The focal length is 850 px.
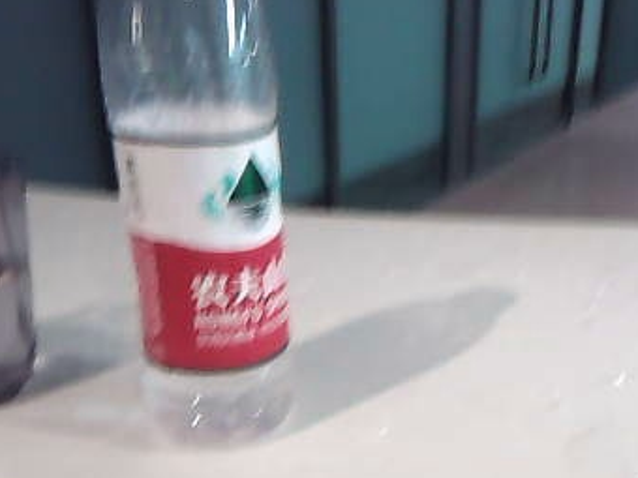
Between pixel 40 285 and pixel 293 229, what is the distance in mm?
187

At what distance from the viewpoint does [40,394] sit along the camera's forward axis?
0.412 metres

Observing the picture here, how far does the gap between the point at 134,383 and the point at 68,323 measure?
3.66 inches

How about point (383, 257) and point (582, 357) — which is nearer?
point (582, 357)

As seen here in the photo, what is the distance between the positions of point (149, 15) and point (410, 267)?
314mm

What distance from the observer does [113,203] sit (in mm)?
736

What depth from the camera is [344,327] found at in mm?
477

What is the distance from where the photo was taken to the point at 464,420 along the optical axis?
372 millimetres

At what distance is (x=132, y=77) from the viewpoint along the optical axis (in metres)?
0.299

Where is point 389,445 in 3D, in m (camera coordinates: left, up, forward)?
(-0.029, -0.088, 0.356)

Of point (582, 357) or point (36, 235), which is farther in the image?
point (36, 235)

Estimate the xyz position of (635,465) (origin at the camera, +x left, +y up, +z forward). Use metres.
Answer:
(-0.129, -0.092, 0.332)

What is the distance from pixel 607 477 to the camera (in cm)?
32.5

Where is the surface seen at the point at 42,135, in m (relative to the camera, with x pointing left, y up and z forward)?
(0.634, 0.233, 2.109)

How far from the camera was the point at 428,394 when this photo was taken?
397mm

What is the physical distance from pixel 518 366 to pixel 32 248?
36.4 cm

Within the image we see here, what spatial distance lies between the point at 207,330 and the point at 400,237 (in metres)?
0.323

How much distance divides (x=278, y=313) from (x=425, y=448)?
8.4 centimetres

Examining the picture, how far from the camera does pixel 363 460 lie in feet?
1.134

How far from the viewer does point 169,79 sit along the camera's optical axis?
29.7cm

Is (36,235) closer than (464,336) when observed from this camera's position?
No
